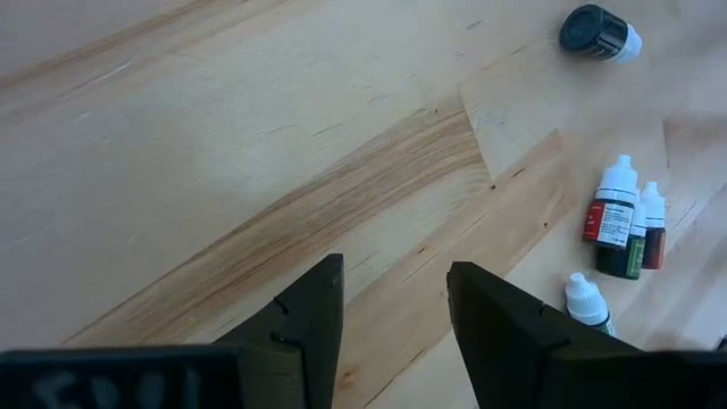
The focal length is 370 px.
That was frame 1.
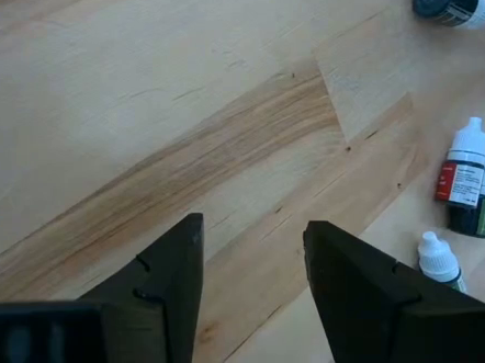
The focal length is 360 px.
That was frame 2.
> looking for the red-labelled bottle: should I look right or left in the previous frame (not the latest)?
right
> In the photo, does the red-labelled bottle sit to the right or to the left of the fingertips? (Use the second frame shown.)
right
